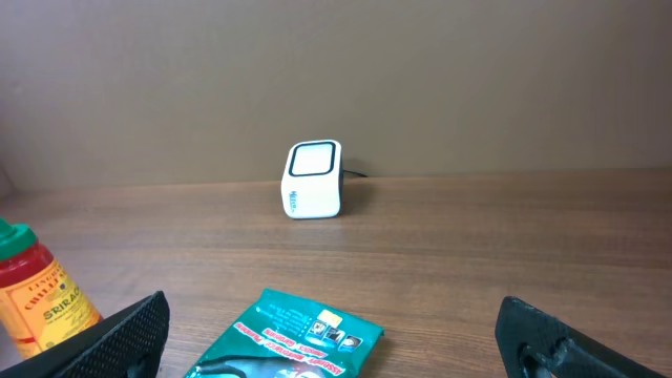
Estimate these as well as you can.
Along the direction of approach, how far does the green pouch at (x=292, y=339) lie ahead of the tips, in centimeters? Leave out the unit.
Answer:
14.6
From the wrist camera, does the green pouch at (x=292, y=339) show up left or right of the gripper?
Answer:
left
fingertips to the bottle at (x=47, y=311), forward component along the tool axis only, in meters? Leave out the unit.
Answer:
0.131
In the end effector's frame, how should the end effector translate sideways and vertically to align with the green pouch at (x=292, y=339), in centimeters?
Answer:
3.7 left, 17.7 down
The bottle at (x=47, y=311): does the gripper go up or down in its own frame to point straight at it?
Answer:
down
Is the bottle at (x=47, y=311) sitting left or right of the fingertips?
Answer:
left
